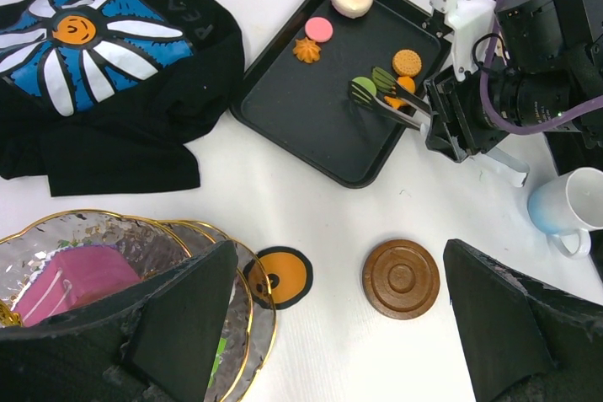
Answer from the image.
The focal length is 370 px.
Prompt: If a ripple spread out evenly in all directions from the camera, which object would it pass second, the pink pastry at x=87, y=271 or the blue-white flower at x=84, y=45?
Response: The blue-white flower.

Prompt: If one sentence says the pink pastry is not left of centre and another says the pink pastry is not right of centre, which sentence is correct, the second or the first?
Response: The second.

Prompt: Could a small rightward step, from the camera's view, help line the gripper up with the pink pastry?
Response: No.

